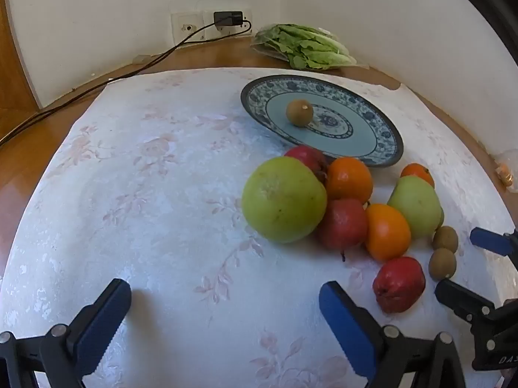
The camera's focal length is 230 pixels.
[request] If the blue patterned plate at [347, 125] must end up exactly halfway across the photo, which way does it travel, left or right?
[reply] Left.
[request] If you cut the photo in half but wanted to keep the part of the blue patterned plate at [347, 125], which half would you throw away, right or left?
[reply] Left.
